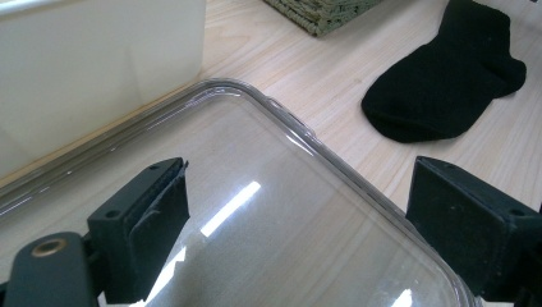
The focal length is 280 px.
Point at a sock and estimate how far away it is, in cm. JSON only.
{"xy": [426, 100], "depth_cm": 21.2}
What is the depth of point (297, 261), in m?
0.14
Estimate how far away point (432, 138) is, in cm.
19.7
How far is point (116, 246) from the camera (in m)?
0.06
